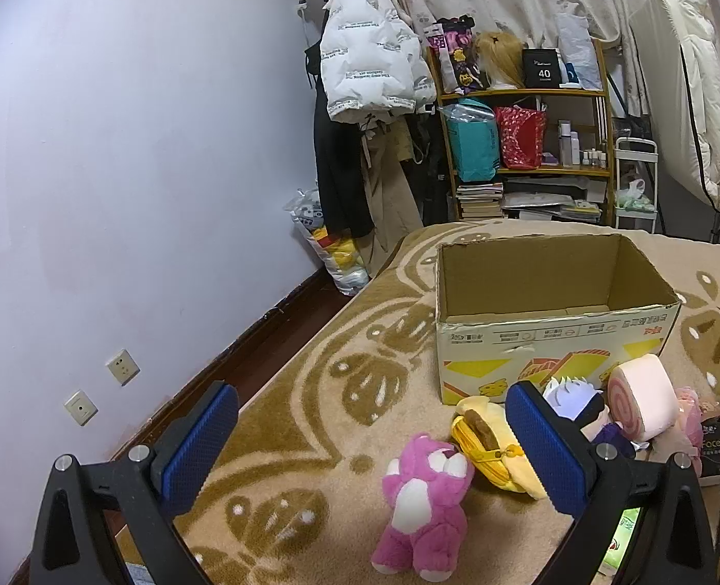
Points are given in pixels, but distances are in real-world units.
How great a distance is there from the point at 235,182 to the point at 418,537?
117.2 cm

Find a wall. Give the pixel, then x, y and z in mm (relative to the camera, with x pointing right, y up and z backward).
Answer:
(119, 188), at (-723, 309, -713)

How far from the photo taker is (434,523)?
164 millimetres

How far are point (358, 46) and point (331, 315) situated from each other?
1.057m

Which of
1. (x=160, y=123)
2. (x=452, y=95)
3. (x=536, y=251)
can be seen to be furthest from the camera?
(x=452, y=95)

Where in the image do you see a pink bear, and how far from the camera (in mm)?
(423, 507), 177 mm

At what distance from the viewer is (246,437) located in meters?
0.323

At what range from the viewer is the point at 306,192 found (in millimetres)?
1304

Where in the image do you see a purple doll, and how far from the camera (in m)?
(583, 410), 0.203 m

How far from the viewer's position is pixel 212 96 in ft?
2.959

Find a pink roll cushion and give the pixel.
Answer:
(645, 404)

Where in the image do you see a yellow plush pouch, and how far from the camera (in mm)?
[490,440], 194 mm

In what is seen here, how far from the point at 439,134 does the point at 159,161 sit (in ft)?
3.543

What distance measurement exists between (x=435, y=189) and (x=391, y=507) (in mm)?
1298

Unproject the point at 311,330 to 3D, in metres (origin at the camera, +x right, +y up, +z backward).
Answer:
(-0.205, -0.159, -1.315)

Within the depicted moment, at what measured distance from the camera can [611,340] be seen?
8.42 inches

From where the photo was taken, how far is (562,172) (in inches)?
39.51

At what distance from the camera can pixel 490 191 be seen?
1.155 metres

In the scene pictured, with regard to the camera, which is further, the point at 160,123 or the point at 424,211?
the point at 424,211

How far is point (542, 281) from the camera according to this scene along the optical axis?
1.146 ft

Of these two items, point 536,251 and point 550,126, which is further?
point 550,126

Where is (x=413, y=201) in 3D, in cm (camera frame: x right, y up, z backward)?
(21.4, 37.1, -124.5)
